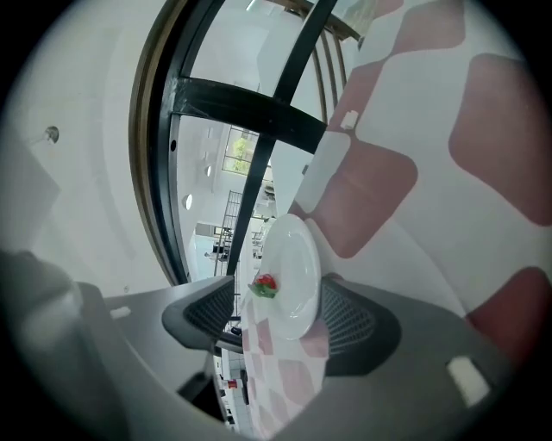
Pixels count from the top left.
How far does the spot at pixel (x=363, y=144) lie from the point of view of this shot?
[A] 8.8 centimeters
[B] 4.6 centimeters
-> [A] 8.8 centimeters
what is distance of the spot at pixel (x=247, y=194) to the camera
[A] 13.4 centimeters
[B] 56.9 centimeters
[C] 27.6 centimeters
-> [C] 27.6 centimeters
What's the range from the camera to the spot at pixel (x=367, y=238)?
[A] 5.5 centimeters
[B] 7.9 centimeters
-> [B] 7.9 centimeters
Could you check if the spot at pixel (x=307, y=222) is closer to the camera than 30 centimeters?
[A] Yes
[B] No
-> [A] Yes
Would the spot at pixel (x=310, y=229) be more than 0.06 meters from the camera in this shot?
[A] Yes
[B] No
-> [A] Yes
